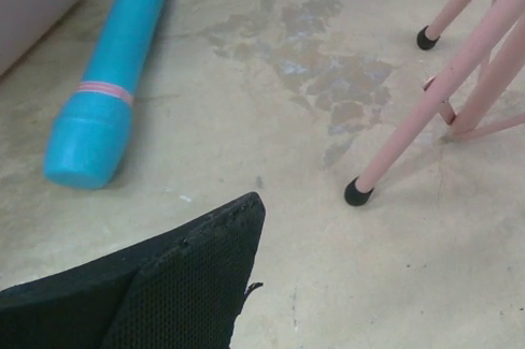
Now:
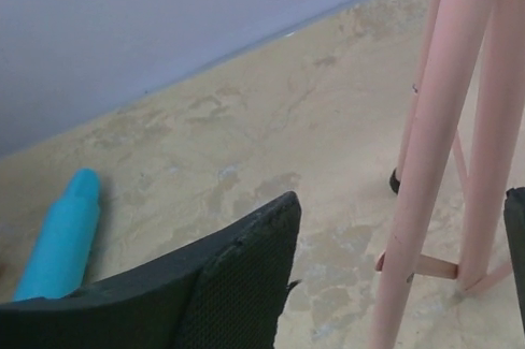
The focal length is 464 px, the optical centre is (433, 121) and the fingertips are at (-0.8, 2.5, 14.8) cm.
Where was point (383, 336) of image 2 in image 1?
[396, 151]
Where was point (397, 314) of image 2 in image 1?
[412, 138]
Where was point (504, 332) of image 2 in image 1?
[471, 175]
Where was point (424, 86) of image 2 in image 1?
out of view
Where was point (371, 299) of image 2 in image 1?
[380, 119]
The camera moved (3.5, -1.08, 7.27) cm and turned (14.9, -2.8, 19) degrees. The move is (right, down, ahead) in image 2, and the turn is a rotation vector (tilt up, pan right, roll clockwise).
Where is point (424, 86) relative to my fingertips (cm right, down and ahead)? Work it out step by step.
Match in image 1: out of view, so can't triangulate
Depth ~ 13.3 cm
Right of the camera = (x - centre x) * depth / focal length = (424 - 433) * 13.3 / 464 = -0.3 cm
Down from the camera = (y - centre y) * depth / focal length = (86 - 121) * 13.3 / 464 = -1.0 cm
Offset = (right, down, depth) - fingertips = (-0.3, -1.0, 13.3) - (-0.8, 2.5, 14.8) = (0.5, -3.5, -1.5) cm
Would the fingertips close on that exact spot? no
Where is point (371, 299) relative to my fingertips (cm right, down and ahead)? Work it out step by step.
Match in image 1: (380, 119)
Lens distortion: small
With the camera's turn undone = (380, 119) rotated by (-14.9, 2.8, -19) degrees = (424, 254)
Shift in x = 424 - 371 = 53 px
Pixels from centre = 424 - 433 = -9 px
Depth = (focal length * move right - pixels from centre * move ahead) / shift = (464 * 3.5 - (-9) * 7.27) / 53 = (1624 - (-65.43)) / 53 = 1689.43 / 53 = 31.9 cm
Right of the camera = (x - centre x) * depth / focal length = (371 - 433) * 31.9 / 464 = -4.3 cm
Down from the camera = (y - centre y) * depth / focal length = (299 - 121) * 31.9 / 464 = 12.2 cm
Offset = (right, down, depth) - fingertips = (-4.3, 12.2, 31.9) - (-0.8, 2.5, 14.8) = (-3.5, 9.7, 17.1) cm
Would the fingertips close on that exact spot? no
